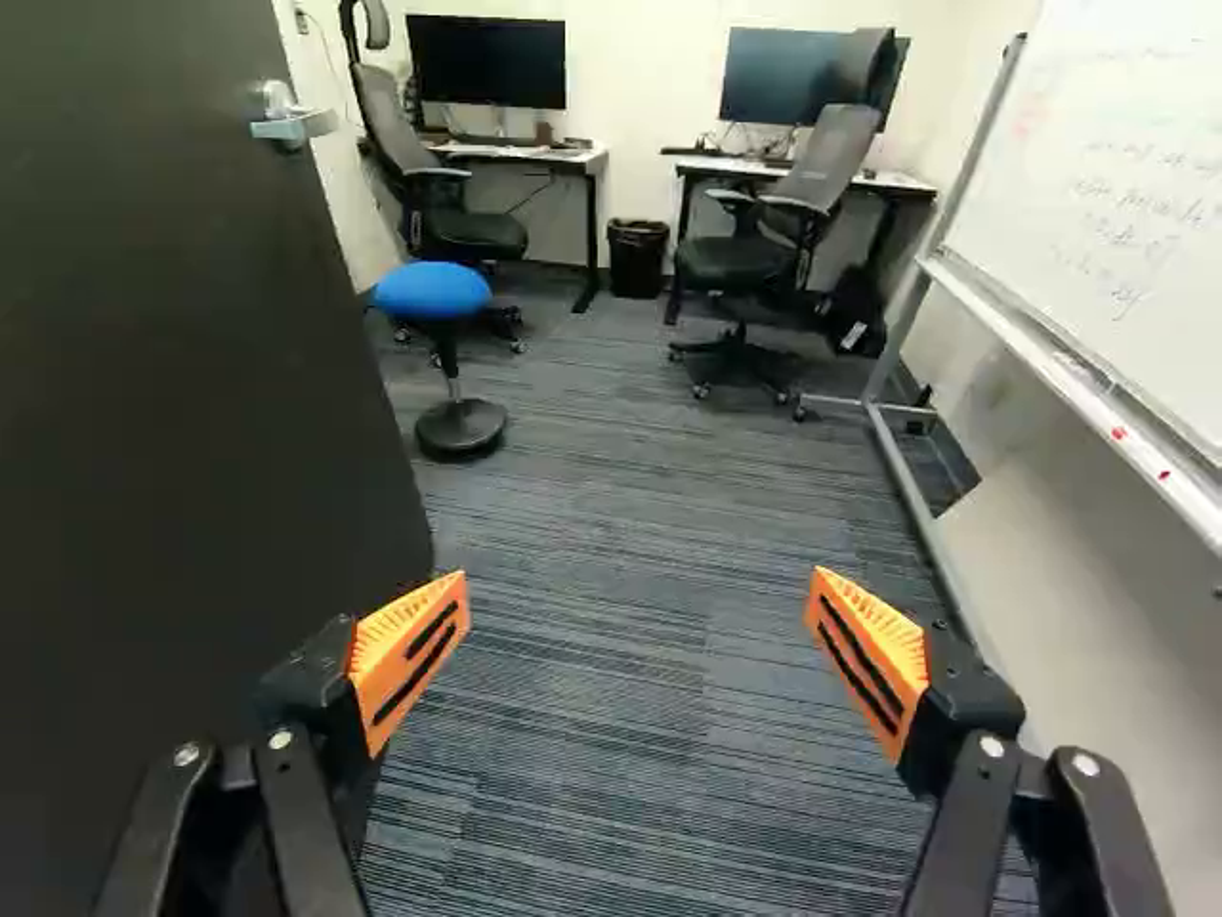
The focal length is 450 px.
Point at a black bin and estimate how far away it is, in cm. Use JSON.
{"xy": [638, 239], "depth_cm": 267.8}
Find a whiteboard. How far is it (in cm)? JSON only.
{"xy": [1089, 214], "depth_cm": 88.2}
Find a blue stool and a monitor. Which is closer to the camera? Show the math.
Blue stool: at (430, 297), depth ~ 122.2 cm
Monitor: at (482, 62), depth ~ 225.4 cm
Depths: 122.2 < 225.4
Closer to the camera: blue stool
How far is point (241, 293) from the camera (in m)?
0.503
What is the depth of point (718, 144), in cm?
244.3
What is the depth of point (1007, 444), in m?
1.413
